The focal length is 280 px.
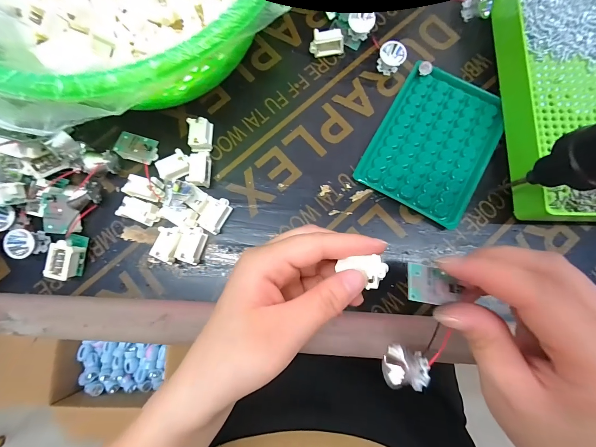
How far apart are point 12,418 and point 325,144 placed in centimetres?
161.3

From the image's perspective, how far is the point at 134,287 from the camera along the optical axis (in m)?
0.23

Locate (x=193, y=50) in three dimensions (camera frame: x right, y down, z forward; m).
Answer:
(-0.058, -0.097, 0.156)

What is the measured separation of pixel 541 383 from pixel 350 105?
23.1cm

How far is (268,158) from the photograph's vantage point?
24.8cm

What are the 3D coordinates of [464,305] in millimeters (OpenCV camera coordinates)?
(82, 40, 137)

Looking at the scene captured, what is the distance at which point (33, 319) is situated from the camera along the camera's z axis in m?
0.22

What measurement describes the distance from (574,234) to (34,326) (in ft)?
1.44

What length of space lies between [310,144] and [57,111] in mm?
176

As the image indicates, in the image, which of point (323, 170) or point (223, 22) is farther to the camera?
point (323, 170)

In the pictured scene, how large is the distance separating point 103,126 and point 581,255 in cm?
42.6

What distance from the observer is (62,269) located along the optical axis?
0.21 m

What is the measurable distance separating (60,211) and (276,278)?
7.44 inches

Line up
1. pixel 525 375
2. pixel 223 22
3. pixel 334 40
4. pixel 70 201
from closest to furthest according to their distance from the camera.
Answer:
pixel 525 375 → pixel 223 22 → pixel 70 201 → pixel 334 40

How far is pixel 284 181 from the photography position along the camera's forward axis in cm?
24.5

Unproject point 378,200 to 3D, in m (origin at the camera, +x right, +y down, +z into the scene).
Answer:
(0.069, -0.020, 0.241)

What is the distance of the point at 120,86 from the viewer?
0.15 metres

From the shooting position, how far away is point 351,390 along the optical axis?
28.7 cm

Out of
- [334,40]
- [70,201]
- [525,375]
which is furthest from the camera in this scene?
[334,40]

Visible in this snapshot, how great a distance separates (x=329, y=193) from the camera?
0.24m

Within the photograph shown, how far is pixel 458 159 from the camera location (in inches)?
9.55

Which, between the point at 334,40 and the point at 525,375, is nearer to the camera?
the point at 525,375

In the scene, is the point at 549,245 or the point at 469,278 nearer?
the point at 469,278
